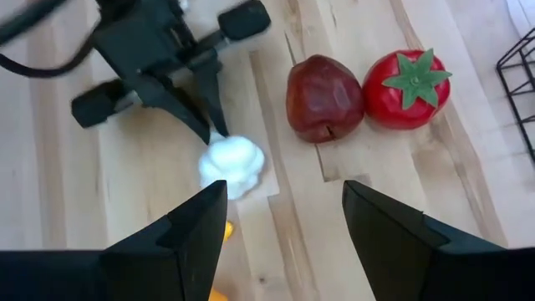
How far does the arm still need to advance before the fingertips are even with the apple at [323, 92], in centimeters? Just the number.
12.3
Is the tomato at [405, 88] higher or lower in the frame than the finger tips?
higher
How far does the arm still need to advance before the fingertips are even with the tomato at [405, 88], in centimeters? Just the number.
11.7
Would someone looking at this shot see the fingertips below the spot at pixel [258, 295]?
no
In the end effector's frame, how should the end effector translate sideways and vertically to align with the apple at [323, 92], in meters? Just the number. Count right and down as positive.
(0.035, -0.021)
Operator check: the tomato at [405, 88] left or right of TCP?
right
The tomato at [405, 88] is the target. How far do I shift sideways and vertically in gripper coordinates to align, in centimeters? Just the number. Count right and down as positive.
(9.7, -2.6)
